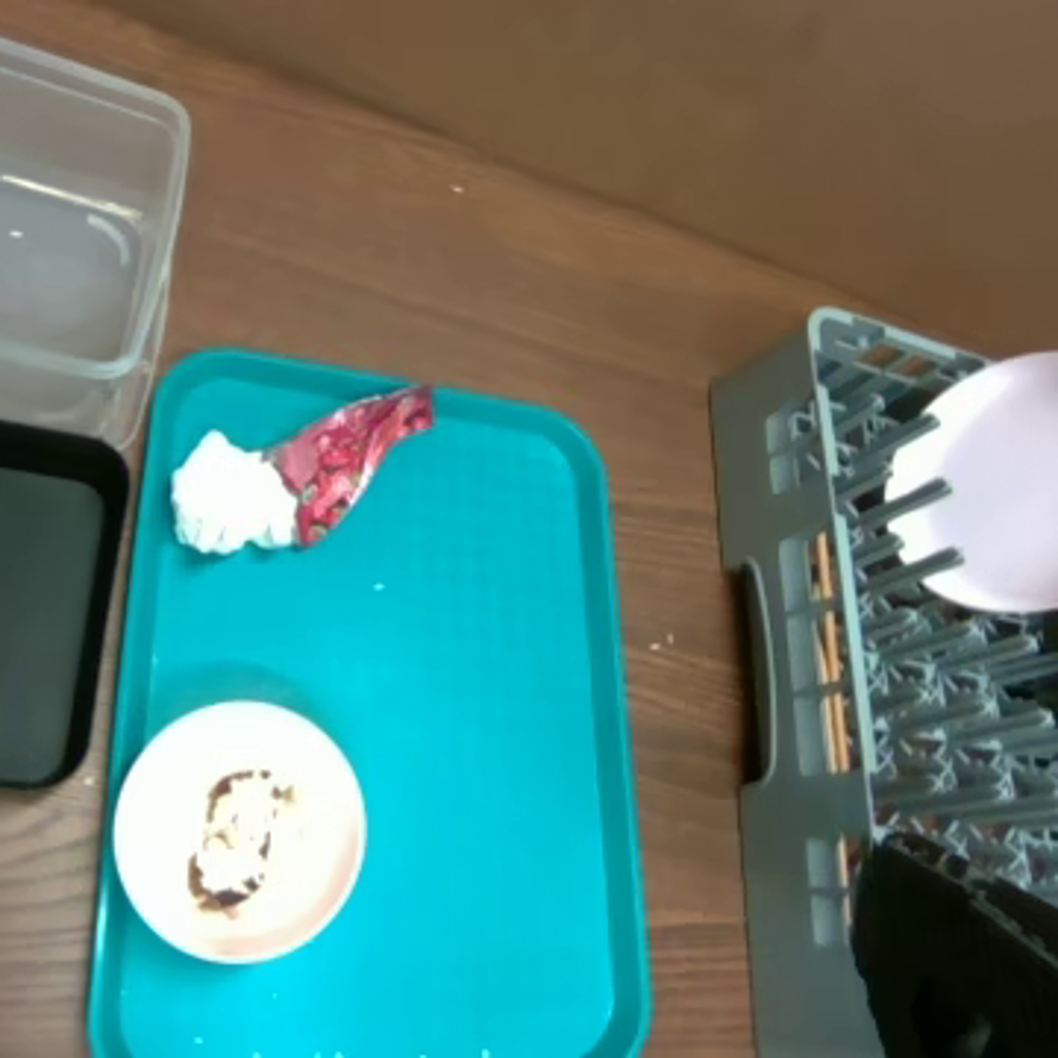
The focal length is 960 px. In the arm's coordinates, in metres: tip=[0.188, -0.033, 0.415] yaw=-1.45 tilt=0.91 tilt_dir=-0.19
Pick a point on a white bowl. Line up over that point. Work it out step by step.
White bowl: pixel (236, 736)
Going straight down, the gripper lands at: (72, 914)
Error right in the picture ≈ 0.066 m
Error up in the picture ≈ 0.085 m
Picture right, in the arm's axes = (cos(yaw), sin(yaw)) = (cos(-1.45), sin(-1.45)) = (0.121, -0.993)
Picture up, in the arm's axes = (-sin(yaw), cos(yaw)) = (0.993, 0.121)
Move = error right × picture right + error up × picture up = 0.066 × (0.121, -0.993) + 0.085 × (0.993, 0.121) = (0.092, -0.055) m
New position = tip + move = (0.188, -0.033) + (0.092, -0.055) = (0.280, -0.088) m
Distance to move = √(0.092² + (-0.055)²) = 0.107 m
Lined up before the move (within 0.02 m)? 0.107 ≥ 0.02, so no
